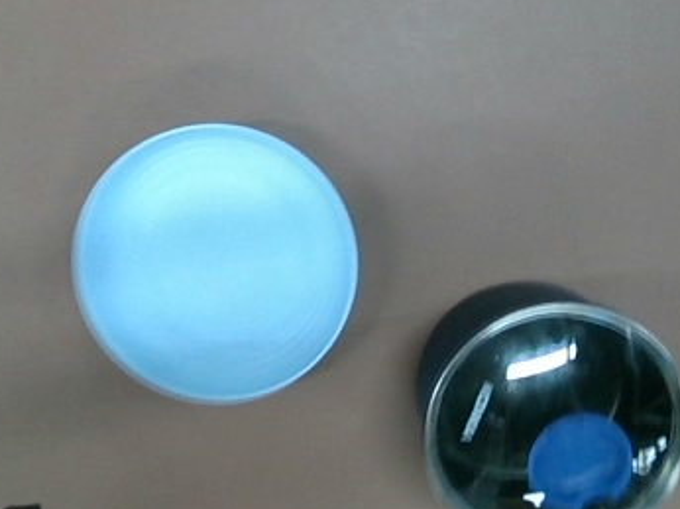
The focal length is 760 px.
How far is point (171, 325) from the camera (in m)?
0.561
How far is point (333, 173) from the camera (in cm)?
55.0
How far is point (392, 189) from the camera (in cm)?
55.1
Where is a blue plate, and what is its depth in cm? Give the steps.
Pixel: (213, 246)
Endpoints: (73, 263), (356, 263)
Size in the image = 356 − 73 = 283 px
Physical size ≈ 20.1 cm
Distance from the camera = focal length × physical size ÷ size in the image = 760 × 20.1 ÷ 283 = 54.0 cm
